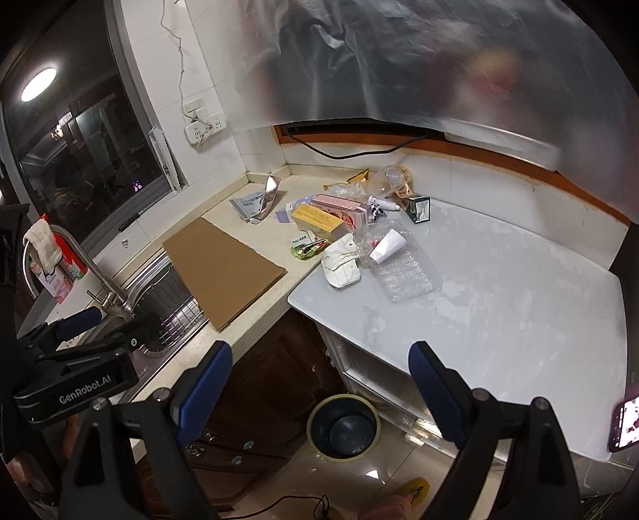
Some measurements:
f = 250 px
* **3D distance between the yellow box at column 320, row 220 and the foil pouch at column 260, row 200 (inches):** 11
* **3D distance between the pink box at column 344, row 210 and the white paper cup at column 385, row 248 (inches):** 5
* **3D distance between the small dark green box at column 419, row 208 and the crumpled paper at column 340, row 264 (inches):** 8
